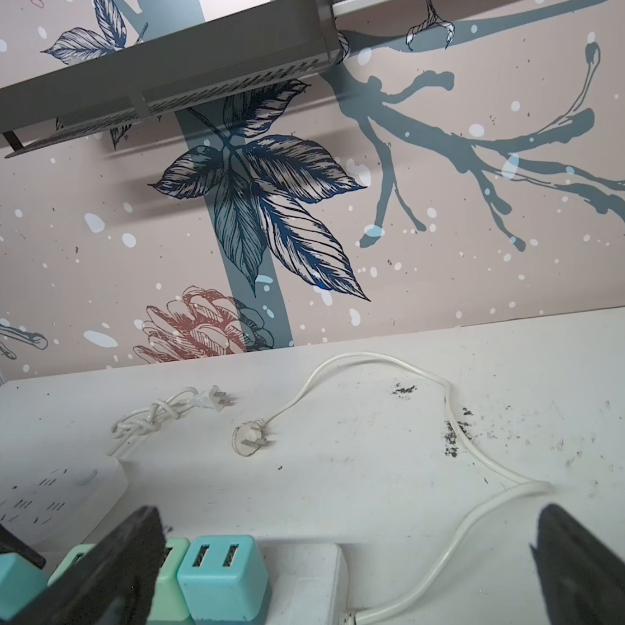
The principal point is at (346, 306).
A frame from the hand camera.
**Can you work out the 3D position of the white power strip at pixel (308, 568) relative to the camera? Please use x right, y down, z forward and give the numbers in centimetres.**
(-2.7, 15.9, 24.5)

